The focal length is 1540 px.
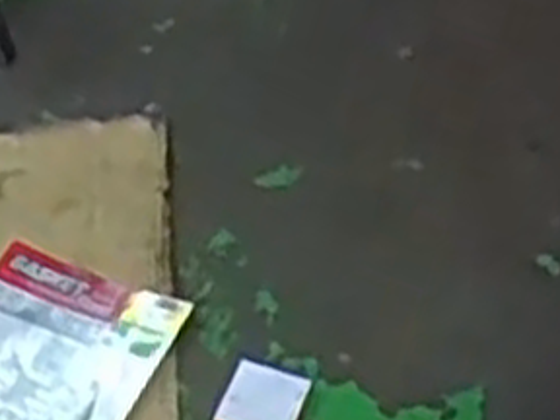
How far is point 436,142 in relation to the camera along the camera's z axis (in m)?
1.59

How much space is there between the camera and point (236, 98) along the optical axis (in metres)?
1.56

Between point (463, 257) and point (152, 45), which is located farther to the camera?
point (152, 45)

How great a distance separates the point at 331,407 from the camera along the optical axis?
1.32 metres

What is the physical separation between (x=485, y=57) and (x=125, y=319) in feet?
1.68

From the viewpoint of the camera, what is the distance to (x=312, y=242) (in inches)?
56.33

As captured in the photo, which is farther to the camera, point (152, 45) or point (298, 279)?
point (152, 45)

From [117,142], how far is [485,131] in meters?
0.38

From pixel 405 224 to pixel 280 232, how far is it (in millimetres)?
130

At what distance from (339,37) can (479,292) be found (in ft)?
1.21

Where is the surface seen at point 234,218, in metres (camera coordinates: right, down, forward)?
(-0.043, 0.008, 1.460)

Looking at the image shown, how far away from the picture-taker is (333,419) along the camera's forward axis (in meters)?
1.32

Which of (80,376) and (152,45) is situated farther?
(152,45)

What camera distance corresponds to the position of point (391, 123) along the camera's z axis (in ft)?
5.21

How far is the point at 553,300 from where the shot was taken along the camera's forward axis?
1.41 m

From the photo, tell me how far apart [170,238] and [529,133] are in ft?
1.36

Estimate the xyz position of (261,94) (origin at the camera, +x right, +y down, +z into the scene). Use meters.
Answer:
(-0.019, -0.118, 1.569)

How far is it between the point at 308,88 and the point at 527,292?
33.0 centimetres

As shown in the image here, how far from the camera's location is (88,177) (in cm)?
149.7

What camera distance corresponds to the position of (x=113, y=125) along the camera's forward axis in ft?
5.03

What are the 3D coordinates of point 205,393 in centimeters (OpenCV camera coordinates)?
(-6.6, 16.3, 137.1)
